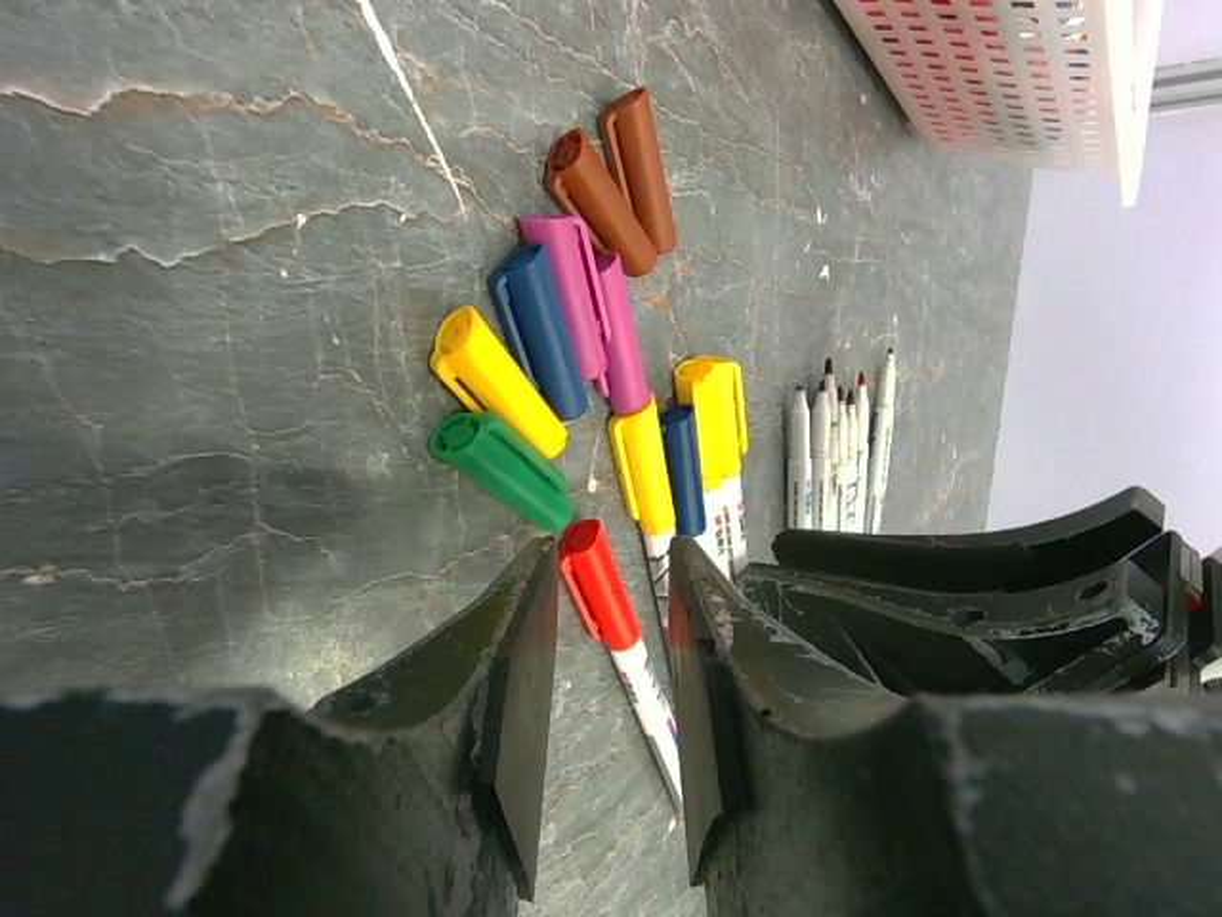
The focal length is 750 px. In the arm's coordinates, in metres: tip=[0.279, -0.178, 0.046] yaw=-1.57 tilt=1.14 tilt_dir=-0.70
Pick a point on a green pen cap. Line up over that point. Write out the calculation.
Green pen cap: at (478, 444)
Where the gripper would land: (475, 530)
Error right in the picture ≈ -0.009 m
Error up in the picture ≈ 0.021 m
Picture right, in the arm's axes = (cos(yaw), sin(yaw)) = (cos(-1.57), sin(-1.57)) = (0.001, -1.000)
Picture up, in the arm's axes = (-sin(yaw), cos(yaw)) = (1.000, 0.001)
Move = error right × picture right + error up × picture up = -0.009 × (0.001, -1.000) + 0.021 × (1.000, 0.001) = (0.021, 0.009) m
New position = tip + move = (0.279, -0.178) + (0.021, 0.009) = (0.300, -0.169) m
Distance to move = √(0.021² + 0.009²) = 0.023 m
Lined up before moving (within 0.02 m)? 0.023 ≥ 0.02, so no
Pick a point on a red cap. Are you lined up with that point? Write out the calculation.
Red cap: at (587, 562)
Where the gripper would land: (475, 530)
Error right in the picture ≈ 0.030 m
Error up in the picture ≈ -0.012 m
Picture right, in the arm's axes = (cos(yaw), sin(yaw)) = (cos(-1.57), sin(-1.57)) = (0.001, -1.000)
Picture up, in the arm's axes = (-sin(yaw), cos(yaw)) = (1.000, 0.001)
Move = error right × picture right + error up × picture up = 0.030 × (0.001, -1.000) + (-0.012) × (1.000, 0.001) = (-0.012, -0.030) m
New position = tip + move = (0.279, -0.178) + (-0.012, -0.030) = (0.267, -0.208) m
Distance to move = √((-0.012)² + (-0.030)²) = 0.032 m
Lined up (within 0.02 m)? 0.032 ≥ 0.02, so no
